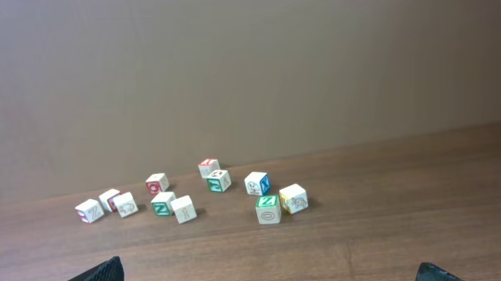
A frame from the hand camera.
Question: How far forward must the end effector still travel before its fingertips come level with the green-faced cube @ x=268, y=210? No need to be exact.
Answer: 29 cm

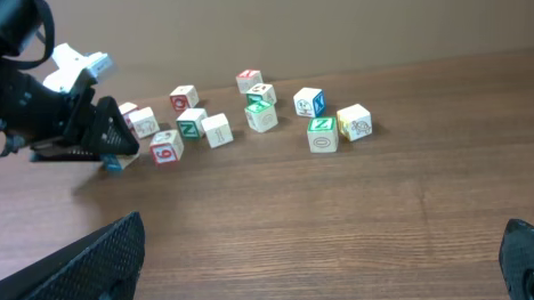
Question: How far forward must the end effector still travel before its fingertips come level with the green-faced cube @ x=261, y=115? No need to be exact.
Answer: 37 cm

